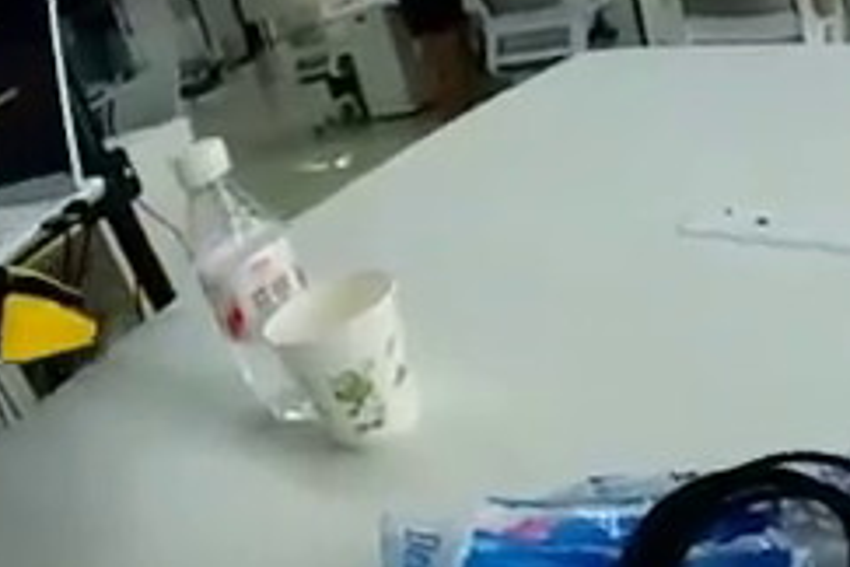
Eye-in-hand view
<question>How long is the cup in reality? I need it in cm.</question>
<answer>9.3 cm</answer>
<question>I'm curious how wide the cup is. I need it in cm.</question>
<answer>5.8 cm</answer>
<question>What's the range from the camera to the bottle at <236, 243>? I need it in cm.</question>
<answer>39.2 cm</answer>
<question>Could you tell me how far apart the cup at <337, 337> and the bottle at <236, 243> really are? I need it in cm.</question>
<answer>9.3 cm</answer>
